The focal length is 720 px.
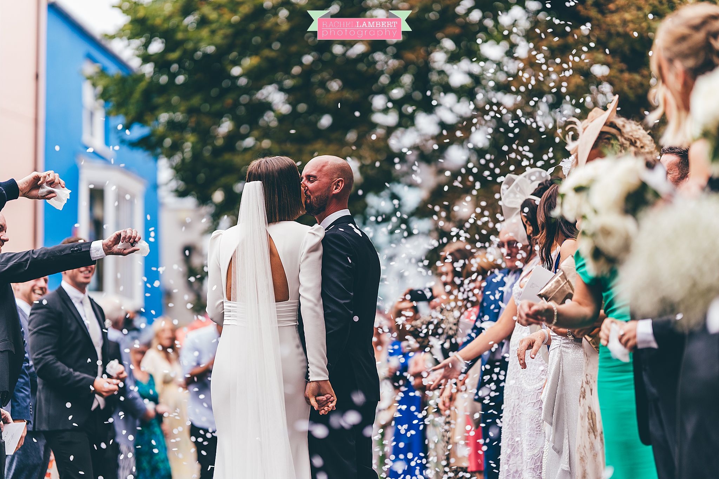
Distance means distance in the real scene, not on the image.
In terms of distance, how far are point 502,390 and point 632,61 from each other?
549 cm

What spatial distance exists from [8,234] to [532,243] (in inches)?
207

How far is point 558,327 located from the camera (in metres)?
3.15

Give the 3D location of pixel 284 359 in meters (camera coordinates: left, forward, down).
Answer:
(0.41, 3.94, 0.65)

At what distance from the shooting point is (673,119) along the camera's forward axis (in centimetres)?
272

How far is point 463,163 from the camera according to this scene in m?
11.7

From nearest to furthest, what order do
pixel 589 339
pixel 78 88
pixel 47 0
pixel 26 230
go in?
pixel 589 339
pixel 26 230
pixel 47 0
pixel 78 88

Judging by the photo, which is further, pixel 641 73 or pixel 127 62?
pixel 127 62

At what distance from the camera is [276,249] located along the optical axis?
13.1ft

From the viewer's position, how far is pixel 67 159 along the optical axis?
47.1 feet

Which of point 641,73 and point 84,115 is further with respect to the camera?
point 84,115

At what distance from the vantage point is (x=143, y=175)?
20359 mm

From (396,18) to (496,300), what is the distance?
3.04 m

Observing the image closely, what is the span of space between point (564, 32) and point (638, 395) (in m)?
7.92

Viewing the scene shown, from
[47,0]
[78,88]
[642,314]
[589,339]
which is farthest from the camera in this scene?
[78,88]

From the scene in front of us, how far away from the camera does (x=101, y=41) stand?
15656 mm

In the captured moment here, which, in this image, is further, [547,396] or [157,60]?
[157,60]

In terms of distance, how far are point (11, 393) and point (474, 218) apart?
181 inches

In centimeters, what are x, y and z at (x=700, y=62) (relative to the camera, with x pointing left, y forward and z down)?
(-123, 261, -64)

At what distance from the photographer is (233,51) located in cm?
1278

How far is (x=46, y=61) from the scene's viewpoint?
11.3m

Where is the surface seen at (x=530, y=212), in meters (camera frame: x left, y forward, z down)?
(-1.17, 4.95, -0.18)

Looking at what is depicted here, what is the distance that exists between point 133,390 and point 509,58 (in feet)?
25.2
